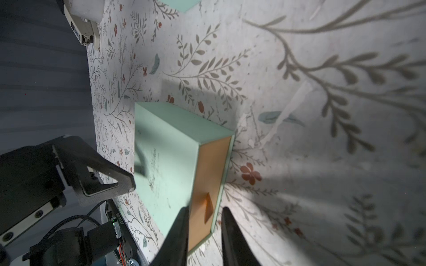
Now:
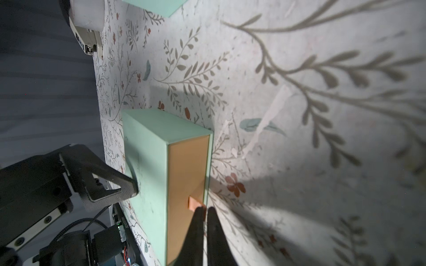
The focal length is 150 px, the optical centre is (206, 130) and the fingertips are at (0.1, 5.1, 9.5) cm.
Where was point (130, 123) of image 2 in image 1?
[143, 116]
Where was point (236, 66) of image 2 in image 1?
[257, 62]
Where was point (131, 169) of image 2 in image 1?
[141, 162]
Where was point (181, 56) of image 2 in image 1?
[197, 51]
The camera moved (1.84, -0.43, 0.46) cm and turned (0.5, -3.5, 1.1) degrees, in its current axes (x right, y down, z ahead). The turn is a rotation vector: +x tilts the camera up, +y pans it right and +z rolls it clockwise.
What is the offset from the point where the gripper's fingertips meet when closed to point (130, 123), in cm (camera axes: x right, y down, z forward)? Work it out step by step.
In image 1: (143, 116)
Lens distortion: small
With the camera's turn undone = (143, 116) rotated by (-0.5, 3.5, -1.1) degrees = (153, 119)
Disparity in x = 153 - 130 = 23 px
Pixels from centre = 153 - 206 = -53 px
Depth = (focal length * move right - pixels from centre * move ahead) / disparity = (150 * 1.84 - (-53) * 0.46) / 23 = (276 - (-24.38)) / 23 = 300.38 / 23 = 13.1 cm
Right of the camera = (x - centre x) * depth / focal length = (130 - 206) * 13.1 / 150 = -6.6 cm
Down from the camera = (y - centre y) * depth / focal length = (123 - 130) * 13.1 / 150 = -0.6 cm
Offset = (right, down, depth) - fingertips = (-6.6, -0.6, 13.1) - (0.1, 5.1, 9.5) = (-6.7, -5.7, 3.6) cm
If I closed now, would that point be between the fingertips? no
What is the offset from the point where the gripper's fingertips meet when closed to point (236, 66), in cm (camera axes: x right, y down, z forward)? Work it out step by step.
In image 1: (257, 62)
Lens distortion: small
With the camera's turn undone = (257, 62) rotated by (-0.5, 3.5, -1.1) degrees = (266, 61)
Disparity in x = 266 - 236 = 30 px
Pixels from centre = 266 - 206 = 60 px
Depth = (focal length * move right - pixels from centre * move ahead) / disparity = (150 * 1.84 - 60 * 0.46) / 30 = (276 - 27.6) / 30 = 248.4 / 30 = 8.3 cm
Right of the camera ~ 1.6 cm
Down from the camera ~ -3.3 cm
Offset = (right, down, depth) - fingertips = (1.6, -3.3, 8.3) - (0.1, 5.1, 9.5) = (1.5, -8.4, -1.2) cm
If I closed now, would that point be between the fingertips? no
